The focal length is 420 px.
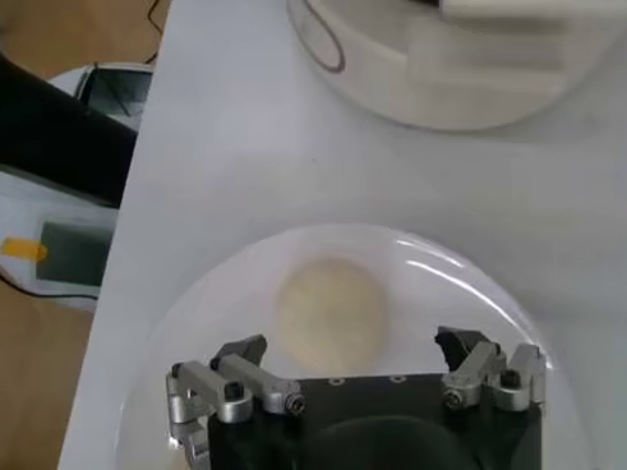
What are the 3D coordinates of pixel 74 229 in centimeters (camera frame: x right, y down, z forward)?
(-48.8, -1.1, 87.7)

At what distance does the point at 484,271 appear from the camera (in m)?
0.33

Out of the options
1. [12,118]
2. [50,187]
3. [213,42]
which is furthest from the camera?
[50,187]

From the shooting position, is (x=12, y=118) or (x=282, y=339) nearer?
(x=282, y=339)

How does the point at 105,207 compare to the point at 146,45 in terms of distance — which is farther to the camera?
the point at 146,45

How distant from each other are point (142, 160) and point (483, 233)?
0.953ft

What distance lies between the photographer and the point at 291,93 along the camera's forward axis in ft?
1.23

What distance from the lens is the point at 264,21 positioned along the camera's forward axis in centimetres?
39.5

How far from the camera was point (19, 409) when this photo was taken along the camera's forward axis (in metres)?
1.03

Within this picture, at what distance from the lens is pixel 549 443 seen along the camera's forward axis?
284mm

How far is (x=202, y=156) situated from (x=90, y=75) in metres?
0.81

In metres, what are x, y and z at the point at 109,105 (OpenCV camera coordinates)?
(-0.488, -0.310, 1.028)

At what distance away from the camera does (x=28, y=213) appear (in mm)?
887

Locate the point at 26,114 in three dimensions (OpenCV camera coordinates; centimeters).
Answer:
(-45.0, -18.9, 67.5)

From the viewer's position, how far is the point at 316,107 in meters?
0.37

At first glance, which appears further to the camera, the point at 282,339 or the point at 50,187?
the point at 50,187

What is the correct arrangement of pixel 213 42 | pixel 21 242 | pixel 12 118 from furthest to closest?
1. pixel 21 242
2. pixel 12 118
3. pixel 213 42

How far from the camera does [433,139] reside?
14.02 inches

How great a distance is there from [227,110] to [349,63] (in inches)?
4.70

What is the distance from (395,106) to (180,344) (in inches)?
9.47

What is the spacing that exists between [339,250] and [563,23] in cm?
19.6

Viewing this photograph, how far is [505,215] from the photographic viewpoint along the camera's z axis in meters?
0.34

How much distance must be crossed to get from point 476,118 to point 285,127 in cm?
15.8
